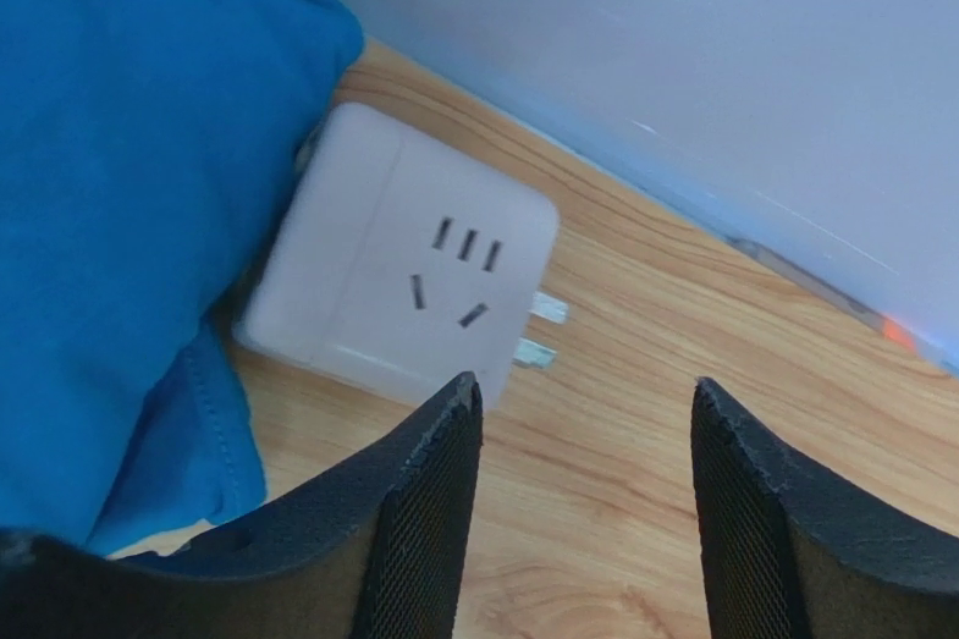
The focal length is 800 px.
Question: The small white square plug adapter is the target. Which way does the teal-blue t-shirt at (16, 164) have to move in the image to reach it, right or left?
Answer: right

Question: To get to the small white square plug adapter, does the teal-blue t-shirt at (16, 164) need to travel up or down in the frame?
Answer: down

